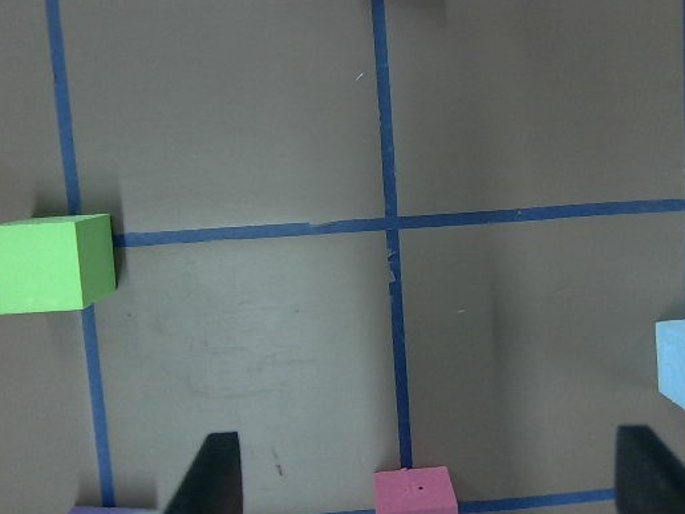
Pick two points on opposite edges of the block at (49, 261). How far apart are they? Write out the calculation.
Real size: about 6.2 cm
Edge pixels: (46, 218), (54, 310)
Size in pixels = sqrt((54 - 46)^2 + (310 - 218)^2) = 92 px
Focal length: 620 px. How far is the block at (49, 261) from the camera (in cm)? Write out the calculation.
Distance = focal length * real size / size in pixels = 620 * 6.2 / 92 = 41.8 cm
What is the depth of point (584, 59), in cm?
47.5
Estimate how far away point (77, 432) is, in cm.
48.3
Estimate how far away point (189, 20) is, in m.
0.459
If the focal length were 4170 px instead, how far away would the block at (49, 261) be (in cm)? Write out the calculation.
Distance = focal length * real size / size in pixels = 4170 * 6.2 / 92 = 281.0 cm
